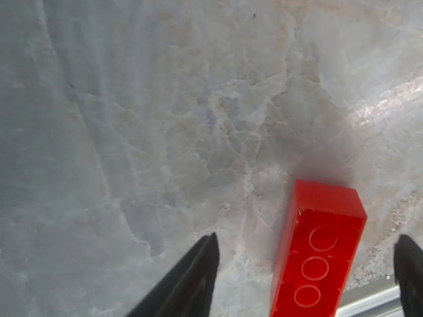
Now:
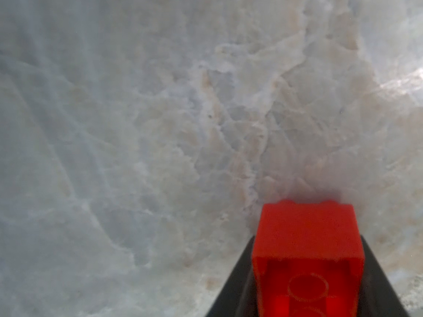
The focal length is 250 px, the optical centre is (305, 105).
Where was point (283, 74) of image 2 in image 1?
[272, 98]
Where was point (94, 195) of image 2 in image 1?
[125, 194]
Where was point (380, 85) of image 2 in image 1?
[335, 104]
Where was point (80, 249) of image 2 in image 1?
[105, 245]
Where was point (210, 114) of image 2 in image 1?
[221, 127]
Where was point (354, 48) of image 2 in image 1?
[317, 81]
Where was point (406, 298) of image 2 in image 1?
[367, 268]
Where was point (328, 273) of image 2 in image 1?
moved
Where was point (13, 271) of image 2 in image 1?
[39, 271]
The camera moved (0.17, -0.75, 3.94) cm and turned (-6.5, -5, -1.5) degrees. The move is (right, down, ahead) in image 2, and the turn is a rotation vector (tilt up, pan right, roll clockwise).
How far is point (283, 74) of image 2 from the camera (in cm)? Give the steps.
Match in image 1: (272, 98)
Lens distortion: small
Corrected for the turn = (272, 98) rotated by (6.5, 5, 1.5) degrees = (294, 69)
Shift in x = 294 − 283 = 11 px
Pixels from centre = 294 − 305 = -11 px
Depth = (focal length × move right − pixels from centre × move ahead) ÷ shift = (250 × 0.17 − (-11) × 3.94) ÷ 11 = (42.5 − (-43.34)) ÷ 11 = 85.84 ÷ 11 = 7.8 cm
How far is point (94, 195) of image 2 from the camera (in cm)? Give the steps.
Match in image 1: (125, 194)
Lens distortion: small, but non-square pixels can throw off triangulation
Depth ≈ 9.4 cm
